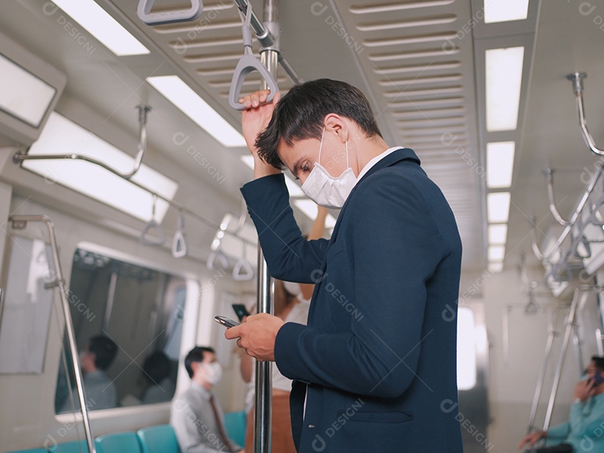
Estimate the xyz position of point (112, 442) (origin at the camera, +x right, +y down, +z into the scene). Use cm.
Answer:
(-117, 133, 364)

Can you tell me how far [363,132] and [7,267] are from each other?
2609 millimetres

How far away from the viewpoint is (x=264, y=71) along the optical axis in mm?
1491

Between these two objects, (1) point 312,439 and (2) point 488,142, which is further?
(2) point 488,142

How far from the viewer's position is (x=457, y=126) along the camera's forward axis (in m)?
3.25

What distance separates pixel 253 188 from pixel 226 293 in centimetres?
486

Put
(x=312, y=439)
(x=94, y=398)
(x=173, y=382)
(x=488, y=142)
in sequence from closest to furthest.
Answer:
1. (x=312, y=439)
2. (x=488, y=142)
3. (x=94, y=398)
4. (x=173, y=382)

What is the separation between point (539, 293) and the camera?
341 inches

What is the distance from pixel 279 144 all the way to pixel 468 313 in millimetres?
8317

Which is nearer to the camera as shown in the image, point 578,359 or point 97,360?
point 97,360

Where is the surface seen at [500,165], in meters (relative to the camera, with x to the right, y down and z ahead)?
(1.26, -0.39, 3.90)

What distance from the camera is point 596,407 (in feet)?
16.2

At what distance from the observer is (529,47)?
96.8 inches

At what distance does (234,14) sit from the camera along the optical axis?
2179 millimetres

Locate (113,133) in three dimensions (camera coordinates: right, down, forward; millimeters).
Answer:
(-1145, -564, 3589)

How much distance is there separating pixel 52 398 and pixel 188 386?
2138mm

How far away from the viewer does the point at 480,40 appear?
239cm

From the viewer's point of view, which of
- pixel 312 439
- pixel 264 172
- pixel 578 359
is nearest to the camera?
pixel 312 439

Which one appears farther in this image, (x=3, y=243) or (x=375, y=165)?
(x=3, y=243)

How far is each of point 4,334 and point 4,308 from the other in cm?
14

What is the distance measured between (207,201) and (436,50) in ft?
9.65

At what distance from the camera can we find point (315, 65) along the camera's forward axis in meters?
2.57

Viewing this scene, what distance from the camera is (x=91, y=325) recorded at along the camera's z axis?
441 cm
